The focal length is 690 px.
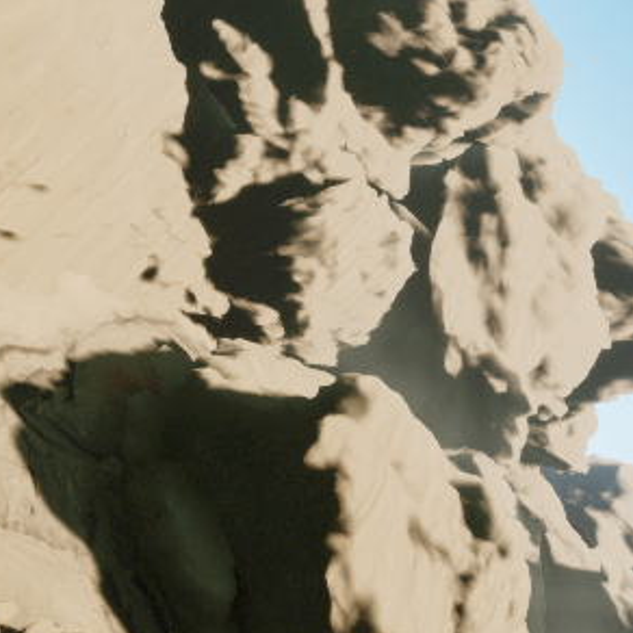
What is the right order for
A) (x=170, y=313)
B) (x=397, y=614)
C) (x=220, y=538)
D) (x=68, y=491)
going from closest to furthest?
(x=397, y=614) < (x=68, y=491) < (x=220, y=538) < (x=170, y=313)

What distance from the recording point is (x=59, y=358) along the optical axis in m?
35.6

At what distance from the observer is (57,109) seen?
106 ft

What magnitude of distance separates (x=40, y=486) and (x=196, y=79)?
3561 centimetres

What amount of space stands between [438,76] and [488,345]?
26986 mm

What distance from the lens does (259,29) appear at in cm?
5194

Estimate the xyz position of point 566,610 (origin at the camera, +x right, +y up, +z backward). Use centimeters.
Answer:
(2244, -2570, -6175)

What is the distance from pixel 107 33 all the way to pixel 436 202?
4499 centimetres

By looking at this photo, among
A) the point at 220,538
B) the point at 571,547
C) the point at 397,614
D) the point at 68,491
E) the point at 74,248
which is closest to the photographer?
the point at 397,614

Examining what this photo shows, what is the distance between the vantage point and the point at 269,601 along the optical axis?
99.4ft

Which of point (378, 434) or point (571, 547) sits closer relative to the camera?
point (378, 434)

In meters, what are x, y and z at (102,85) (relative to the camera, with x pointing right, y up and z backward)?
(-10.15, 11.32, -33.99)

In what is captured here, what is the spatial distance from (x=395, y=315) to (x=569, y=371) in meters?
23.1

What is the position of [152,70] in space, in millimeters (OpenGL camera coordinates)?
(-10276, 15952, -44611)

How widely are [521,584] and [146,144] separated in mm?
34594

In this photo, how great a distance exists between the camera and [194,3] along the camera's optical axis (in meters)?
50.9

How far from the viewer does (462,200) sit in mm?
75509

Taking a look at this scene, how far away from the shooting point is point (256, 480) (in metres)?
32.8

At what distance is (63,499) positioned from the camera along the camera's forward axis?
28.0 meters

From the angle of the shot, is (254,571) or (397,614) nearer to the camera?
(397,614)

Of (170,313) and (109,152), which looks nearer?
(109,152)

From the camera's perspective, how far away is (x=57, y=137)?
1262 inches

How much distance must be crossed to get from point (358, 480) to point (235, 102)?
32569mm
